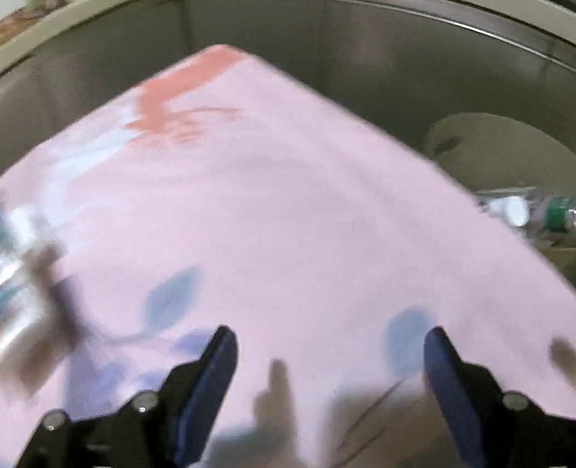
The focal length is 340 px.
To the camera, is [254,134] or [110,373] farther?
[254,134]

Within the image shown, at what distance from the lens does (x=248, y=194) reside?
8.83 inches

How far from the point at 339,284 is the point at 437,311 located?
5.4cm

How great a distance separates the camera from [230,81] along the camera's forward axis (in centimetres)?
32.4

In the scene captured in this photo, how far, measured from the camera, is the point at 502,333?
14.9 cm

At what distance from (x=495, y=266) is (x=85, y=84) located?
72.9cm

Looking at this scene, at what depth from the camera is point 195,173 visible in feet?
0.799

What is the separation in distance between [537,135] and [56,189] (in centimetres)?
51.9

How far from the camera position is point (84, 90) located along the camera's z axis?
0.553 m

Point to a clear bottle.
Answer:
[554,217]

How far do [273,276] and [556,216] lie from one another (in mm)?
252

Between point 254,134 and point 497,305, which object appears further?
point 254,134

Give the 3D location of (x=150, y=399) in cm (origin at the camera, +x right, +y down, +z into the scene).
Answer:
(-3.7, 4.2, 7.6)

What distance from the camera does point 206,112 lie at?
29.5cm

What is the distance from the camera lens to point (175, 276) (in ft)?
0.621

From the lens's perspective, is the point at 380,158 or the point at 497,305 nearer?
the point at 497,305

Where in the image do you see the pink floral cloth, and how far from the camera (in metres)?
(270, 191), 0.224 metres

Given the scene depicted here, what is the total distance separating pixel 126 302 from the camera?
7.12 inches

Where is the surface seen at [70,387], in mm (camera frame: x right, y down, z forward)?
(-125, 82, 148)
